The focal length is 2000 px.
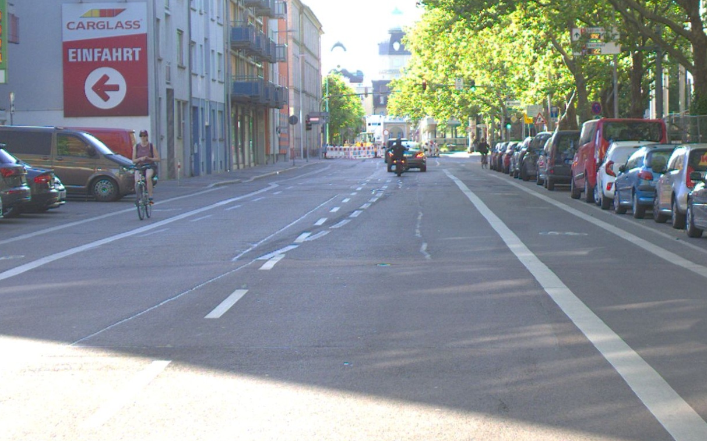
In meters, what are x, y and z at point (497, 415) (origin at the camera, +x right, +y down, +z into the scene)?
(0.81, 1.09, 11.21)

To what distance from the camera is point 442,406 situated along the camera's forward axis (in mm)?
11643

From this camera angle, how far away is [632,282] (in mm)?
21095

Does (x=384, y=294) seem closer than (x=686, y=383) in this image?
No

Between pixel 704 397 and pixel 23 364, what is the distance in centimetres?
473

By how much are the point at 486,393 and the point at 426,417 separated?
1.16 m

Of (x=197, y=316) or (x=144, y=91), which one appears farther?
(x=144, y=91)

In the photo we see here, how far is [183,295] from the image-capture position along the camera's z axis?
62.9ft

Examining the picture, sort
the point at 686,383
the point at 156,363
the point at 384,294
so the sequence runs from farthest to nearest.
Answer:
the point at 384,294 → the point at 156,363 → the point at 686,383

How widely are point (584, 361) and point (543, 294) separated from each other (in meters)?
5.61

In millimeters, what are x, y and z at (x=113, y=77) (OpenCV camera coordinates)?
(-8533, -5056, 71353)

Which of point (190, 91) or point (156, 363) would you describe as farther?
point (190, 91)

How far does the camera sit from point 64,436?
10.7 metres

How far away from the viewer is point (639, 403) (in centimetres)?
1175

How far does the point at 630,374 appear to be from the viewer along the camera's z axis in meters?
13.0

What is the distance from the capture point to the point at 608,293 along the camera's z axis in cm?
1954

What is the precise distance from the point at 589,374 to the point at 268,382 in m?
2.15

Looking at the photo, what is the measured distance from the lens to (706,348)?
1471 centimetres

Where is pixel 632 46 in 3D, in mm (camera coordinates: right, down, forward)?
(10541, -6529, 75143)

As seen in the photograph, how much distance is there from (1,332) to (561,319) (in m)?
4.65

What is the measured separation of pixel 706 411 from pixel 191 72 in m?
67.6

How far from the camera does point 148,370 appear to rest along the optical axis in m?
13.5

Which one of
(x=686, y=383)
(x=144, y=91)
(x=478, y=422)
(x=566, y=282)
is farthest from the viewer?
(x=144, y=91)
